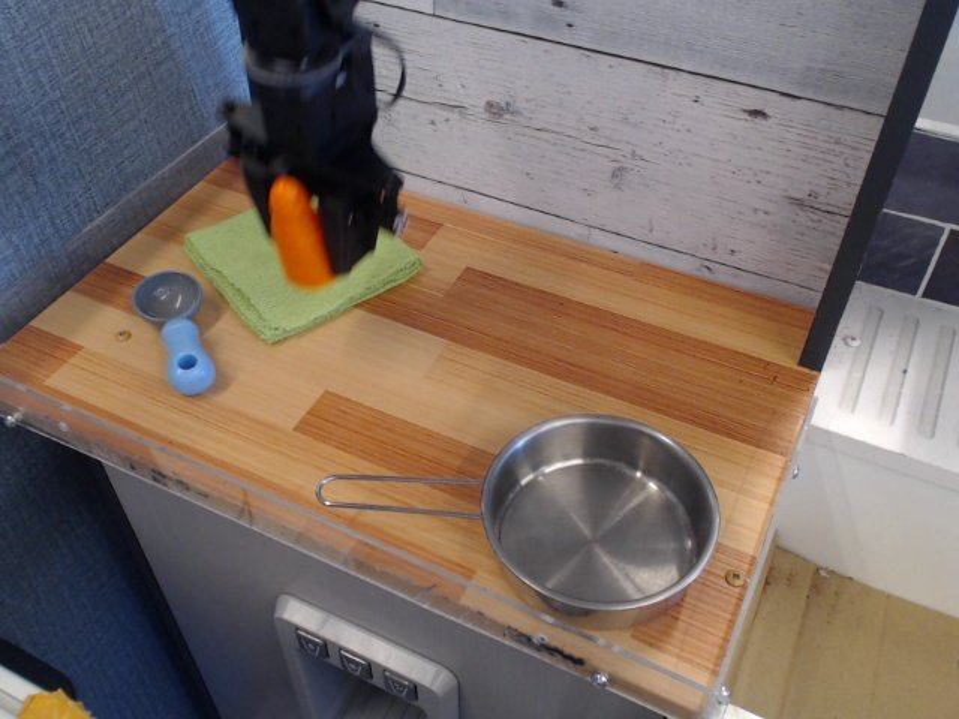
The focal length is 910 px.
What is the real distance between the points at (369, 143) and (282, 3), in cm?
7.7
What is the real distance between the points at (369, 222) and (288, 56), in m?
0.081
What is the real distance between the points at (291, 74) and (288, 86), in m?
0.005
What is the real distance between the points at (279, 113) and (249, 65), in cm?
2.6
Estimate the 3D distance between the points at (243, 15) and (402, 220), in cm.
10.7
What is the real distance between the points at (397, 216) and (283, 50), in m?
0.084
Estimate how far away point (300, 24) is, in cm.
34.6
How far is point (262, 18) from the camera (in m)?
0.348
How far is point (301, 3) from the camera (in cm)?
34.0
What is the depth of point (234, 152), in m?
0.435
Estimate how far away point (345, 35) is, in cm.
38.0
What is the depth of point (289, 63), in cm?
36.1
